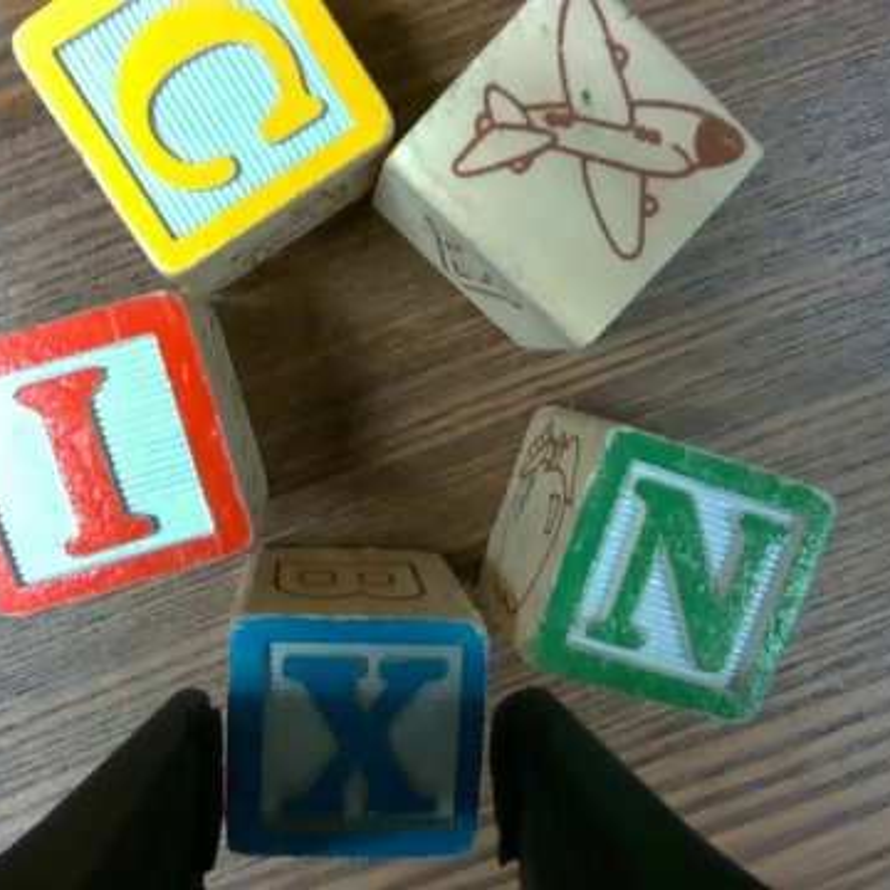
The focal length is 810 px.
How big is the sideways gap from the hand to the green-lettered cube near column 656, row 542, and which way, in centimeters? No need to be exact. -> 3 cm to the right
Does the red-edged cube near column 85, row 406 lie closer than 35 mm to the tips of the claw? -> No
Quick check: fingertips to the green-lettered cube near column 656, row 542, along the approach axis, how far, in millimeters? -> Approximately 7 mm
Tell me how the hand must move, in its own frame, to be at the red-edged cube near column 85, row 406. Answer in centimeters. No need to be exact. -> 3 cm to the left / 4 cm up / 1 cm forward
